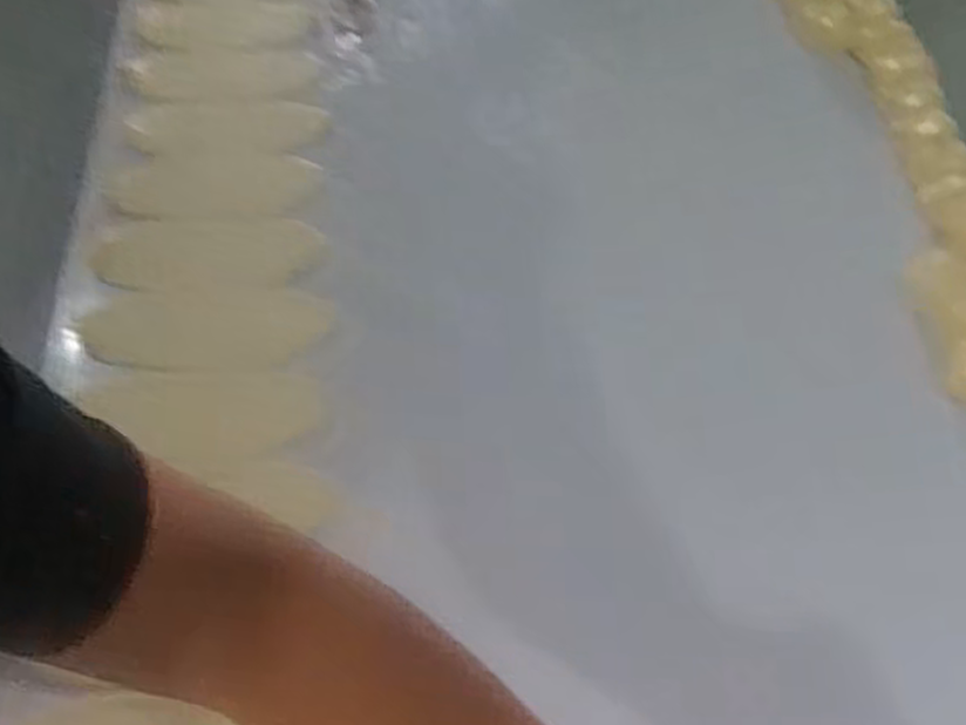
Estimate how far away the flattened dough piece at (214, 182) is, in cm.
83.7
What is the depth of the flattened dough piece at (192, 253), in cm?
78.5
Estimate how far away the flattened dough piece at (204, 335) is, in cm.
74.3
